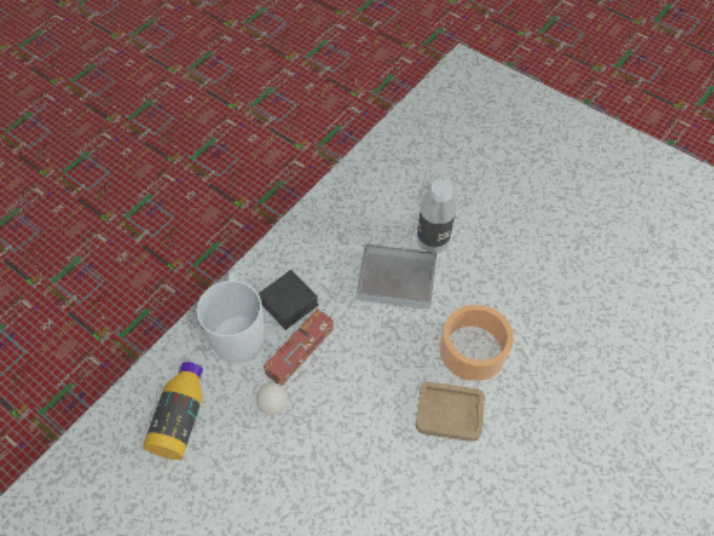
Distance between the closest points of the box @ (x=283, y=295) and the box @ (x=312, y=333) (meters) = 0.016
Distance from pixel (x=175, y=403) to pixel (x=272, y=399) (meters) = 0.124
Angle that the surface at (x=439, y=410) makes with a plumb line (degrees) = 90
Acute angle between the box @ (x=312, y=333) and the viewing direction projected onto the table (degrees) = 38
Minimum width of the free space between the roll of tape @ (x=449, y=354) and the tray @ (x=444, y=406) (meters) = 0.017
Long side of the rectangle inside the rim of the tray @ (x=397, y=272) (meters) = 0.099
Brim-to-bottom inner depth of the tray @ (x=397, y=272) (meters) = 0.016
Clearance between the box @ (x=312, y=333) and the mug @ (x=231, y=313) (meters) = 0.026
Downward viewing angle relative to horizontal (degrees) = 57
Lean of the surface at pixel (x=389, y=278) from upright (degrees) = 90
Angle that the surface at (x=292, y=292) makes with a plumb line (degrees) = 90
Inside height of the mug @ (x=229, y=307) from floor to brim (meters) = 0.088
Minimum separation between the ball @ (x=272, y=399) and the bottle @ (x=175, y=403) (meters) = 0.071
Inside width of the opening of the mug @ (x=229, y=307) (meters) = 0.081
